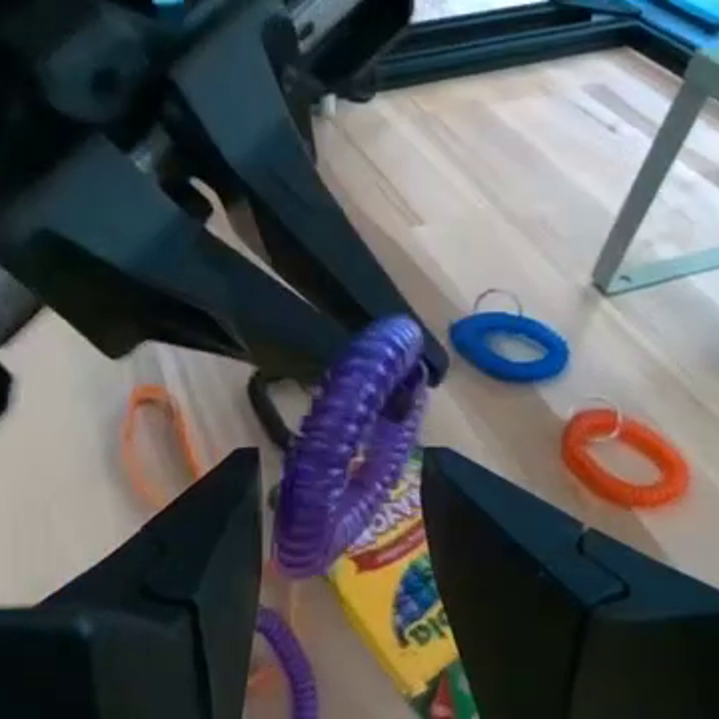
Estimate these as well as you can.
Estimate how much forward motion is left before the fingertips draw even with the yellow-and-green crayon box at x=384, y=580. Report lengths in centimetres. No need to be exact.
11
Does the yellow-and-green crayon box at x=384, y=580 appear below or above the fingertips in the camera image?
below
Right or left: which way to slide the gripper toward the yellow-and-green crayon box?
right
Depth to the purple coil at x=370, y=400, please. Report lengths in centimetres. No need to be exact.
10
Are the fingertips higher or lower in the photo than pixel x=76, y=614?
higher
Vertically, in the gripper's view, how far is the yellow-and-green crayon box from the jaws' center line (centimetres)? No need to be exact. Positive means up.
-12
